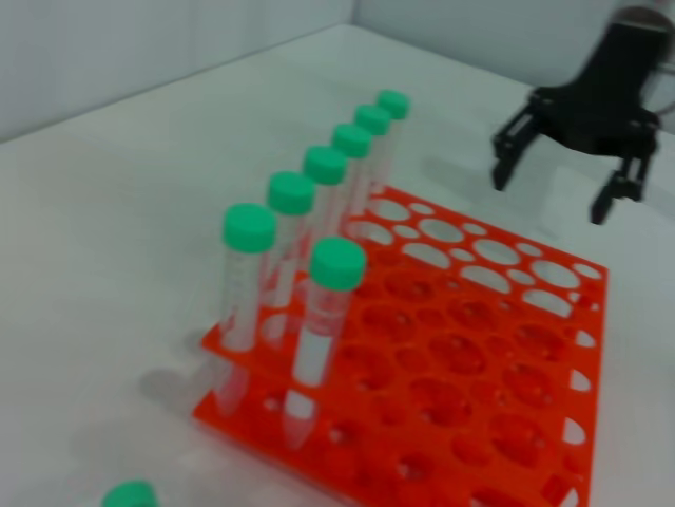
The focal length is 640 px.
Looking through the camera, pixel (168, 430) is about thirty centimetres away.
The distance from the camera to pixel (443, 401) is twenty-eight centimetres.
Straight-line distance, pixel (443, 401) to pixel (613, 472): twelve centimetres.
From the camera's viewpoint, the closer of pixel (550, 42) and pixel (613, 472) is pixel (613, 472).
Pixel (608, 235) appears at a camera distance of fifty-six centimetres.
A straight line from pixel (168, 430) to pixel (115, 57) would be thirty-six centimetres long.
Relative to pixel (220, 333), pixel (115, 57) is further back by twenty-seven centimetres.
